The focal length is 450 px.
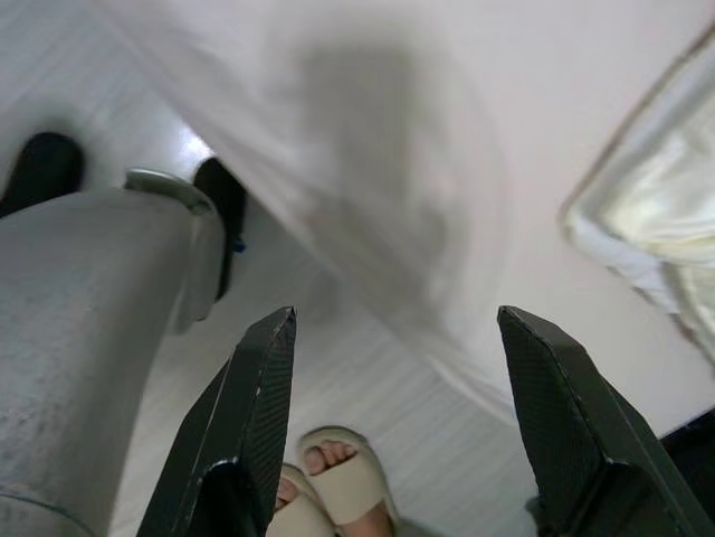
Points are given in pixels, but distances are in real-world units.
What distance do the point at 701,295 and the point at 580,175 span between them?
0.087 m

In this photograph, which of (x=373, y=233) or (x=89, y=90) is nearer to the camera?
(x=373, y=233)

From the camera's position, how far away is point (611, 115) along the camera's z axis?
207mm

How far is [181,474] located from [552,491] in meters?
0.063

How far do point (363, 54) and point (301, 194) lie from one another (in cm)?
6.8

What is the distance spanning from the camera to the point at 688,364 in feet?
0.889

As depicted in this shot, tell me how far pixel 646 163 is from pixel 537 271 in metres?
0.070

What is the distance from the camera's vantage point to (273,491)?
82 millimetres

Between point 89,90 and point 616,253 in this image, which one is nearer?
point 616,253

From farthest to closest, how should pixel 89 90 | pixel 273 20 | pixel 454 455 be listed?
1. pixel 454 455
2. pixel 89 90
3. pixel 273 20

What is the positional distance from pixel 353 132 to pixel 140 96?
46.0 cm

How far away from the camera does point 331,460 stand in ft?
2.298

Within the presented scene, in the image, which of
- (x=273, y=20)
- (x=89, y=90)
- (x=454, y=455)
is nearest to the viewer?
(x=273, y=20)

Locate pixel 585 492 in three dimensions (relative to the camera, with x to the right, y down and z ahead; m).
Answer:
(0.035, 0.036, 0.069)

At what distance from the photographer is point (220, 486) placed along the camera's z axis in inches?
2.60

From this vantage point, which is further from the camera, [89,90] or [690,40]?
[89,90]

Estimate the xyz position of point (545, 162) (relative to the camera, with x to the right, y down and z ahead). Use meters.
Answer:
(0.089, -0.046, 0.211)

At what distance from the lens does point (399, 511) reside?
0.785 metres

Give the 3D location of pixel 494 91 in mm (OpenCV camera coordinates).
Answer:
(59, -73, 194)

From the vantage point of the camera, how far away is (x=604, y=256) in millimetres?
230

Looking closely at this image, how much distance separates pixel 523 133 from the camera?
0.668ft

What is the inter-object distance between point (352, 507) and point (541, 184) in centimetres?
64.0

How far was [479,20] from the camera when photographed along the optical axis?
183mm
